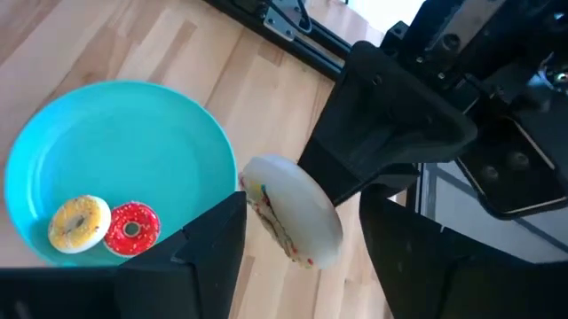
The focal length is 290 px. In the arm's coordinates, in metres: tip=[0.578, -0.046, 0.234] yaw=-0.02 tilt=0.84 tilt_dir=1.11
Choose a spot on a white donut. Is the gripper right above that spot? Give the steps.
White donut: at (293, 221)
Going straight down, the gripper lands at: (310, 207)
Offset right in the picture ≈ -0.009 m
Offset up in the picture ≈ -0.006 m
Picture right, in the arm's axes = (cos(yaw), sin(yaw)) = (cos(-0.02), sin(-0.02)) = (1.000, -0.020)
Picture up, in the arm's axes = (-sin(yaw), cos(yaw)) = (0.020, 1.000)
Move = offset right × picture right + offset up × picture up = -0.009 × (1.000, -0.020) + (-0.006) × (0.020, 1.000) = (-0.009, -0.006) m
New position = tip + move = (0.578, -0.046) + (-0.009, -0.006) = (0.569, -0.052) m
Distance to move = √((-0.009)² + (-0.006)²) = 0.011 m
Lined up (within 0.02 m)? 0.011 < 0.02, so yes
